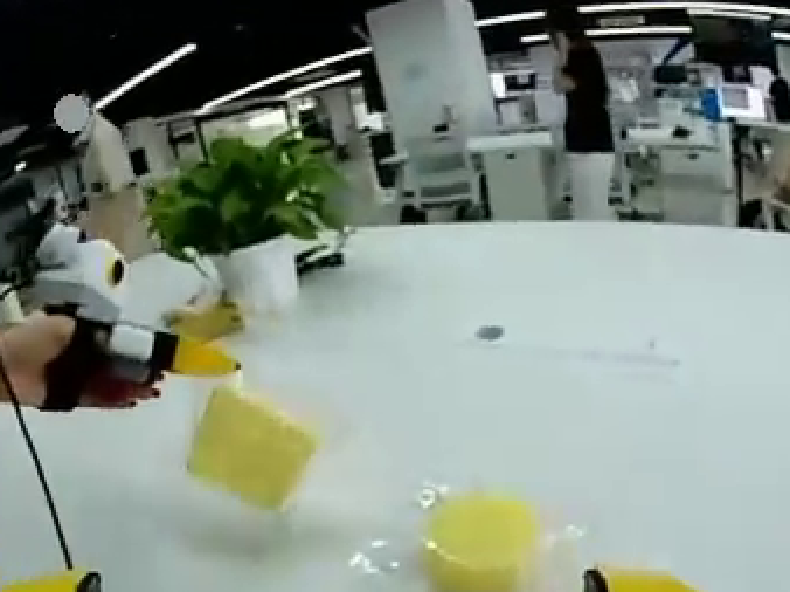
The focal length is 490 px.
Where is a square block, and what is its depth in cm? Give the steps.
Pixel: (253, 445)
Endpoints: (198, 419), (305, 472)
Span in pixels = sqrt((305 - 198)^2 + (472 - 419)^2) = 119 px
True span ≈ 9.1 cm
Distance = focal length * true span / span in pixels = 490 * 9.1 / 119 = 37.5 cm
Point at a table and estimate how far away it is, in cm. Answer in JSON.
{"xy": [760, 417], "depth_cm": 34.0}
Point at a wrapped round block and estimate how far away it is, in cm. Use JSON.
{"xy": [480, 546], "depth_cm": 28.8}
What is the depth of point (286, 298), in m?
0.908
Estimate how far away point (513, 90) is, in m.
5.201
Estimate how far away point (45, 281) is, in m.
0.341
